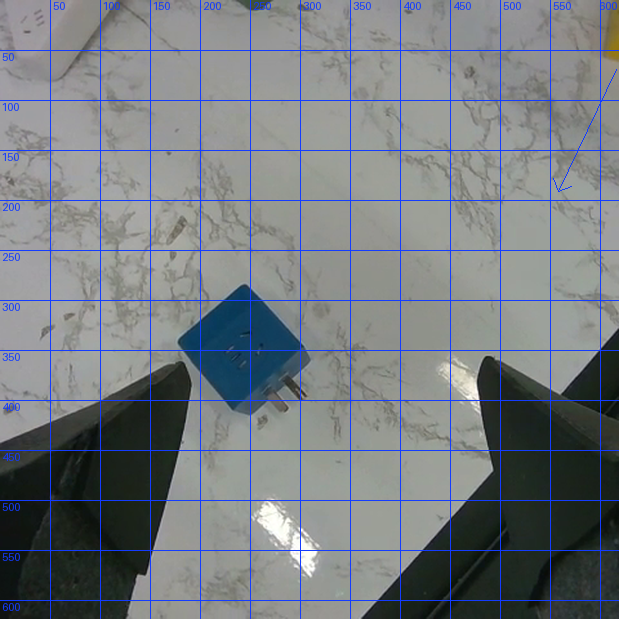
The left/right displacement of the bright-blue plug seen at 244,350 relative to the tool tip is 5.6 cm left.
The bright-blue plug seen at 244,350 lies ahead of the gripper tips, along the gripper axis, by 10.3 cm.
